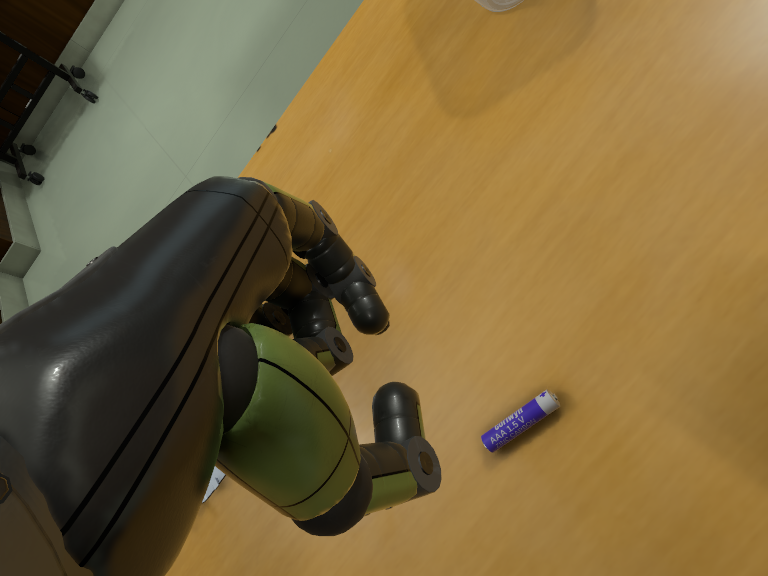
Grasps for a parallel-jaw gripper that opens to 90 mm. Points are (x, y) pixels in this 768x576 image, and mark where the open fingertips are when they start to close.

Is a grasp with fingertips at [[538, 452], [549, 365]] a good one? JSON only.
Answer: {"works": false, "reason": "slips"}

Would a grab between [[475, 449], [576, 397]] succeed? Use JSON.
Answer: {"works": true}

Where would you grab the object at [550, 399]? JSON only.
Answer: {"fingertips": [[506, 395], [541, 451]]}

